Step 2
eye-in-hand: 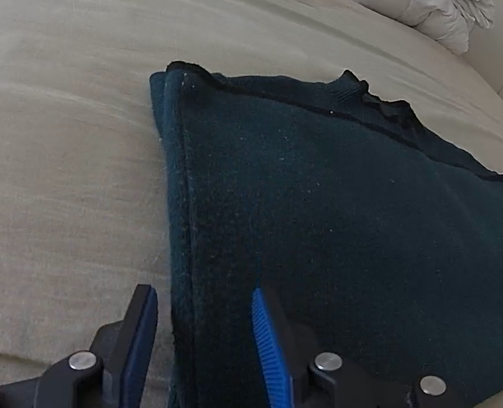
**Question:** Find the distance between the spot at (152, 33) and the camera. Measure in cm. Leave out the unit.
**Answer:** 30.4

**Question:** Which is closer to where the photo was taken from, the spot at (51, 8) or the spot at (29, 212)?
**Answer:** spot at (29, 212)

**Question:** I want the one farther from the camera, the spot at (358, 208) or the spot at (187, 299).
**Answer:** spot at (358, 208)

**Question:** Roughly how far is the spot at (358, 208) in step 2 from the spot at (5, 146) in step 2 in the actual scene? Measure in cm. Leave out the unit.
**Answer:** 20.9

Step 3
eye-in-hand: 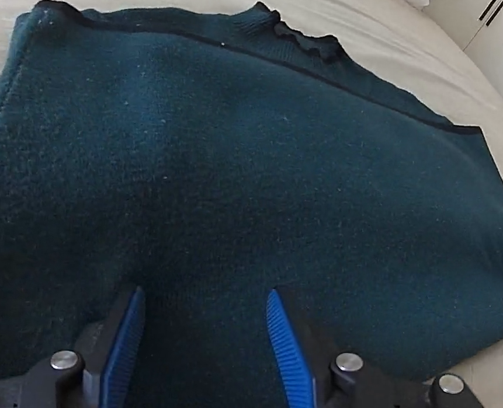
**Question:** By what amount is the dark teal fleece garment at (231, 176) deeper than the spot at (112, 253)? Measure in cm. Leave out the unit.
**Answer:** 4.2

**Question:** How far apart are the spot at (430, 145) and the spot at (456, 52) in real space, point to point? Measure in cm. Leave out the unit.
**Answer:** 96.0

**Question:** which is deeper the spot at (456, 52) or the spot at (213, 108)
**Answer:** spot at (456, 52)

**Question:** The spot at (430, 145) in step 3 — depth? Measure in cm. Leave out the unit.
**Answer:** 29.7

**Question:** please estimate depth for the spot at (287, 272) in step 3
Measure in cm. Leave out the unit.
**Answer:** 15.2

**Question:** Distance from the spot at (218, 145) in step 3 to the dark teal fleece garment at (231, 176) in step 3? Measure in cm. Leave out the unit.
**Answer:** 1.8

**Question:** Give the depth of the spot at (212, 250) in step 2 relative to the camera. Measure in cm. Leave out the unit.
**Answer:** 15.5

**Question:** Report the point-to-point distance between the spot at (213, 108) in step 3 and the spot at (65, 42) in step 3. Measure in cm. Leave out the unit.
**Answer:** 9.8

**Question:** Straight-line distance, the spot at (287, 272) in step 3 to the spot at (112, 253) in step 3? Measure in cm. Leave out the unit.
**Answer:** 7.3

